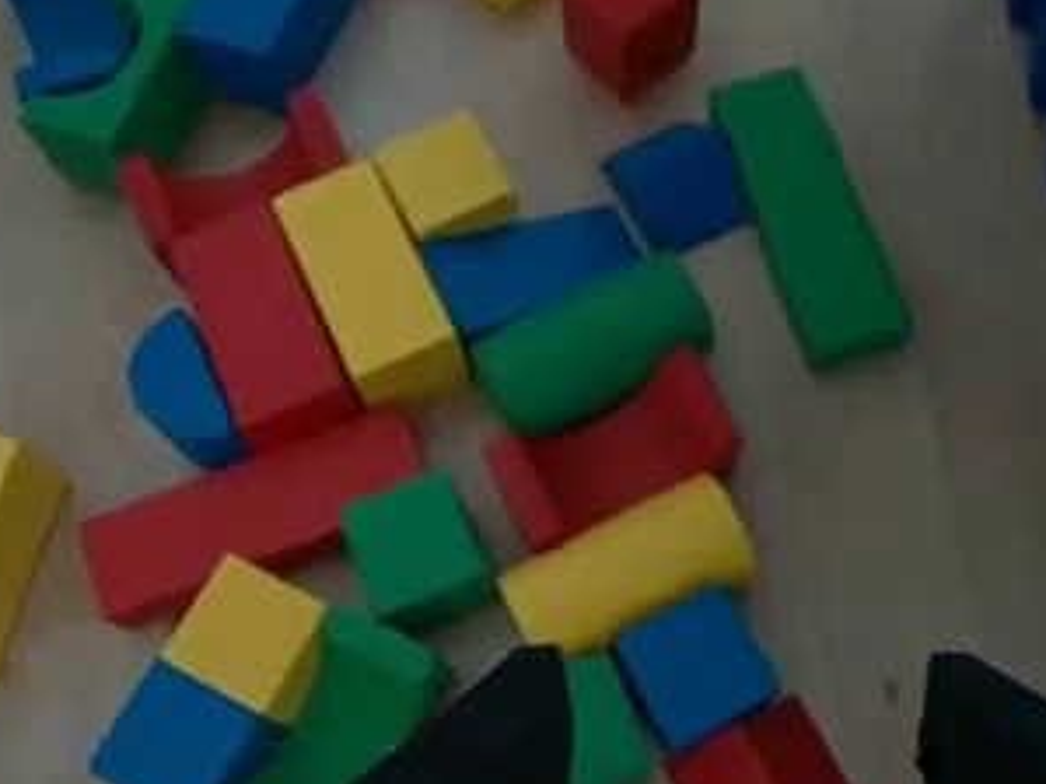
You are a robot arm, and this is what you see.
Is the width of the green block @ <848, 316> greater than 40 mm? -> no
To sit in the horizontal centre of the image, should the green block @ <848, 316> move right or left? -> left
